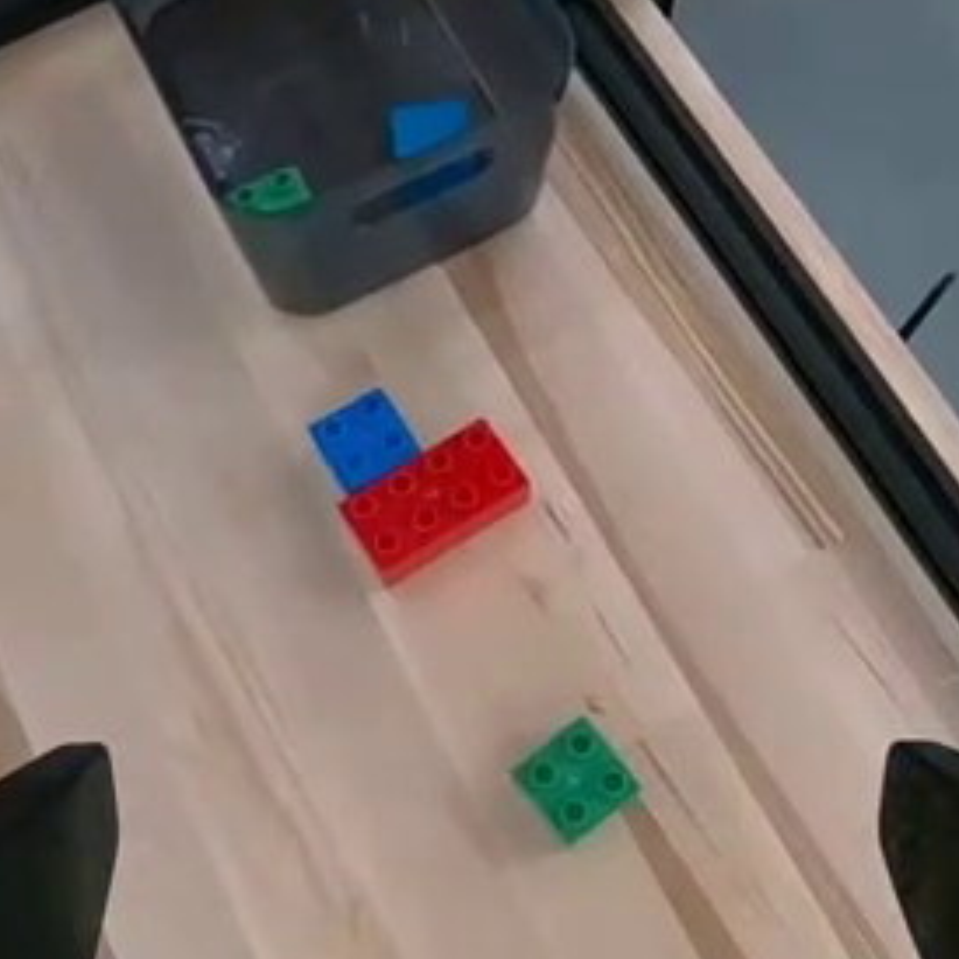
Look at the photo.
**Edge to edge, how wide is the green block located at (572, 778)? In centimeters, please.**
3.2 centimeters

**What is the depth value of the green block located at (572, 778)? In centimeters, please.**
38.1 centimeters

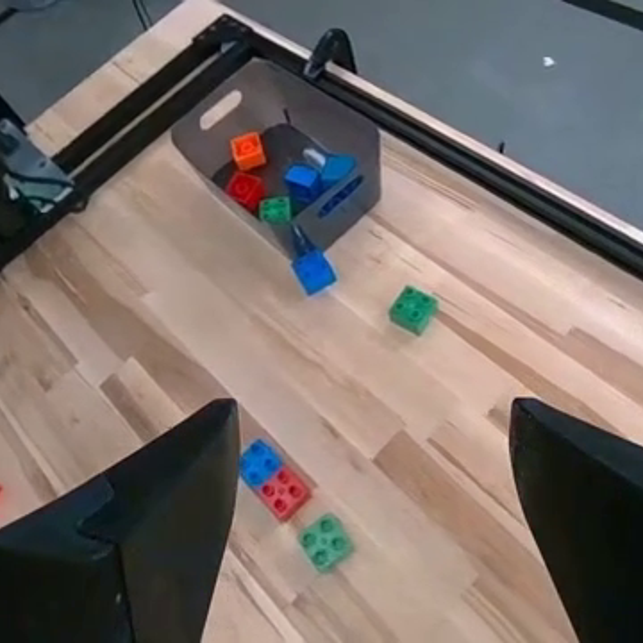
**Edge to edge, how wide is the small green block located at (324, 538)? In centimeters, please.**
3.3 centimeters

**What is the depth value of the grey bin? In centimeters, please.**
64.9 centimeters

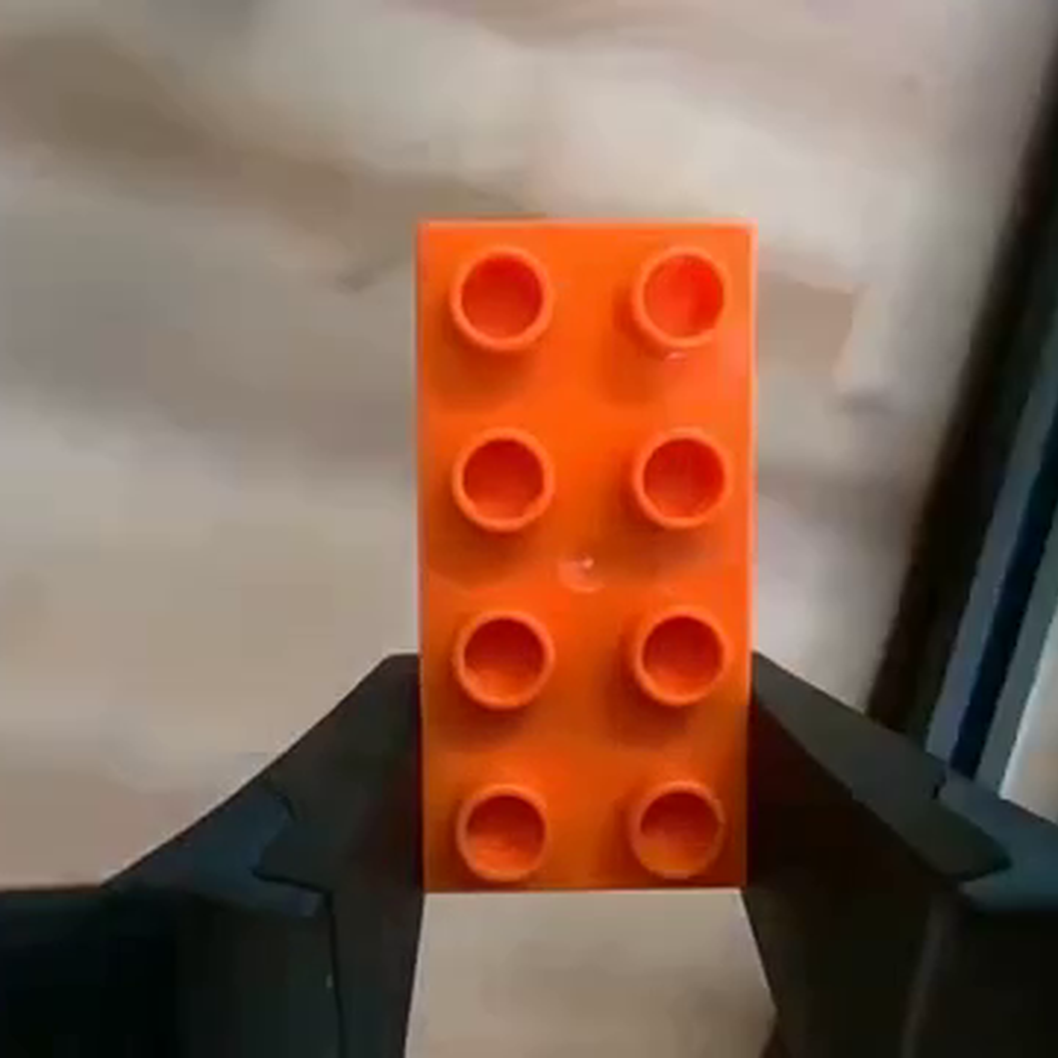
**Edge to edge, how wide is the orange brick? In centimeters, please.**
3.0 centimeters

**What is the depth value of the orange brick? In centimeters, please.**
8.3 centimeters

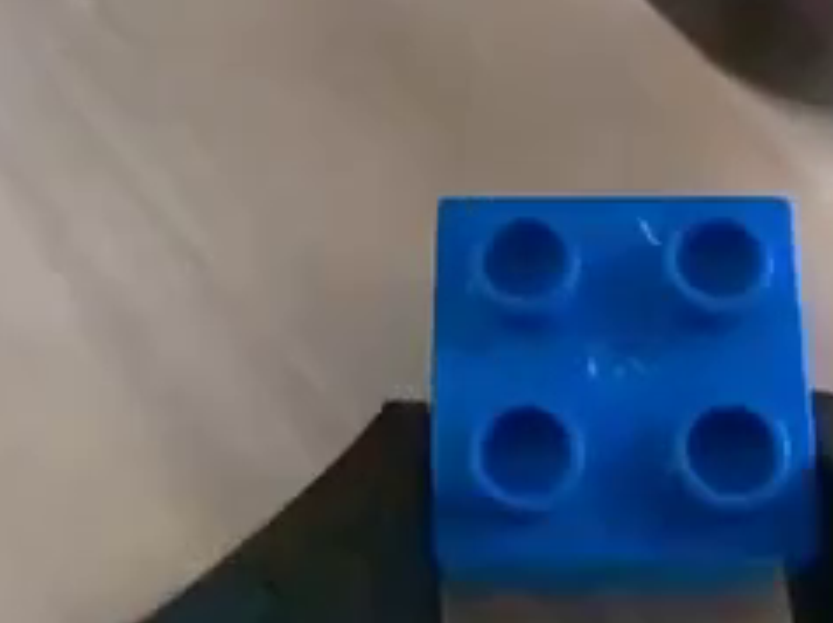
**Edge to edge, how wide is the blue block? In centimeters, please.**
3.0 centimeters

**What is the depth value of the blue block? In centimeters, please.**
9.3 centimeters

